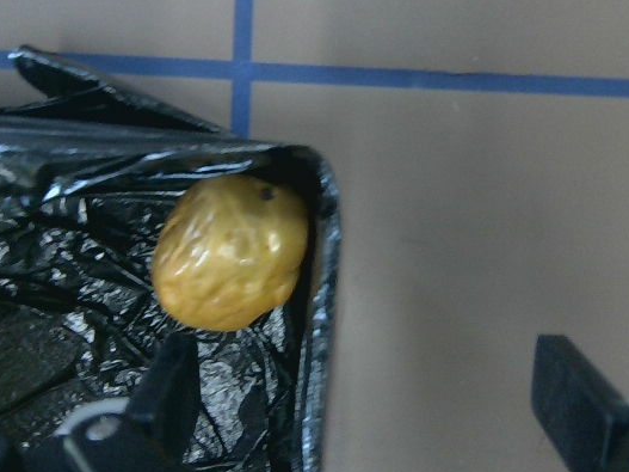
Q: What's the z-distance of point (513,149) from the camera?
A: 11.9 in
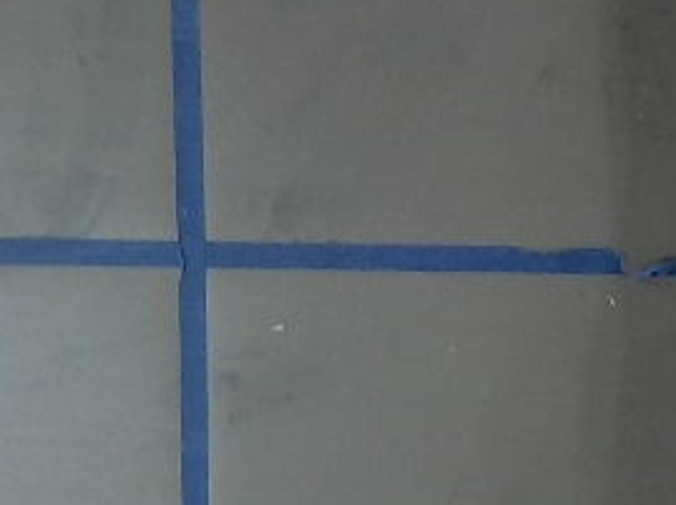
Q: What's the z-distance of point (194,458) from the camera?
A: 17.3 in
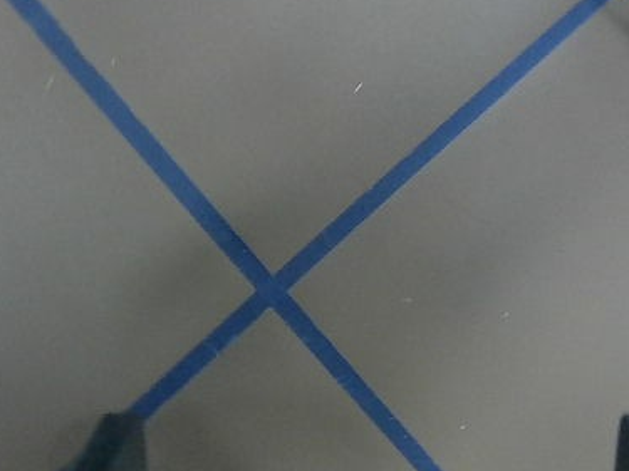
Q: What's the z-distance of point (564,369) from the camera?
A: 16.0 in
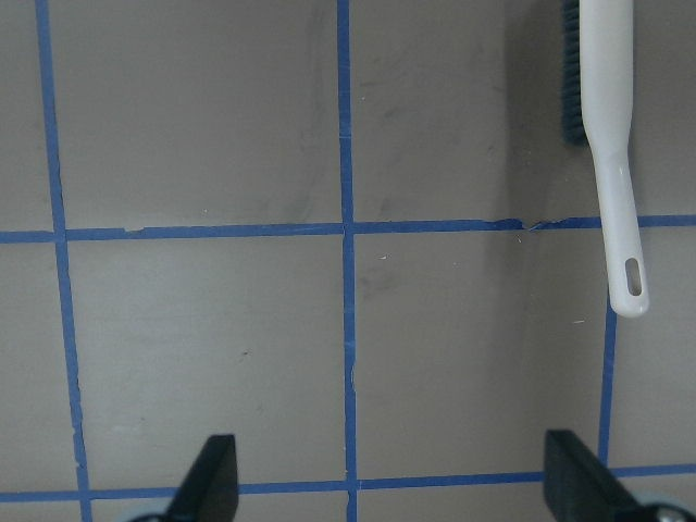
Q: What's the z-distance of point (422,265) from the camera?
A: 17.5 in
